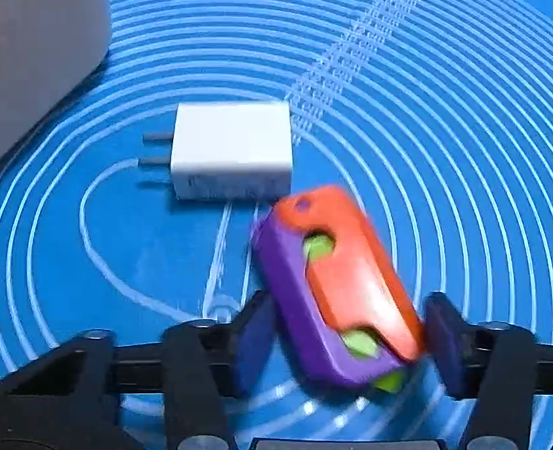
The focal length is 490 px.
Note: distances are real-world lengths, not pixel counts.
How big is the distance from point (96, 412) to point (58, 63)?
0.573 ft

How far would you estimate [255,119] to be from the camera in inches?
7.37

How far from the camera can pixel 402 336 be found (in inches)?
5.52

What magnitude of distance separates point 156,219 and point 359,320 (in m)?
0.090

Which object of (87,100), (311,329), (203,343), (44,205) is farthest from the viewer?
(87,100)

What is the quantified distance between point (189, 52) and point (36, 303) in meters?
0.144

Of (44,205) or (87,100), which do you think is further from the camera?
(87,100)

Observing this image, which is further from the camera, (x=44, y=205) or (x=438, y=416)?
(x=44, y=205)

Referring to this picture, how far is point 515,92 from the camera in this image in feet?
0.765

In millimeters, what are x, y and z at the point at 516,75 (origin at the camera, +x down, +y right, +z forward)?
(-84, 133, 242)

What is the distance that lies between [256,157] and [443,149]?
90 mm

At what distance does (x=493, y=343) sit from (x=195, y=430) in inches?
2.52

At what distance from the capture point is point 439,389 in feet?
0.512

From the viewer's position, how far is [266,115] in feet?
0.619

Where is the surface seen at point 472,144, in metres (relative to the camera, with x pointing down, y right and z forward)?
(-0.037, 0.091, 0.213)

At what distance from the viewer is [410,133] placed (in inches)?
8.48

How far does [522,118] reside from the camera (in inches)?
8.79

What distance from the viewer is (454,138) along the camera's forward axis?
21.4 centimetres

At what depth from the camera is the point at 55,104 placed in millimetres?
208

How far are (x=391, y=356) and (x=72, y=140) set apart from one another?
0.536 ft

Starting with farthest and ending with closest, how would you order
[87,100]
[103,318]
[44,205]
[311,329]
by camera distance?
1. [87,100]
2. [44,205]
3. [103,318]
4. [311,329]

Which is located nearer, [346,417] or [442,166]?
[346,417]

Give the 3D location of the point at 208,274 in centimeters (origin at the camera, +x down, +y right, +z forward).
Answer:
(1.8, -2.5, 17.8)
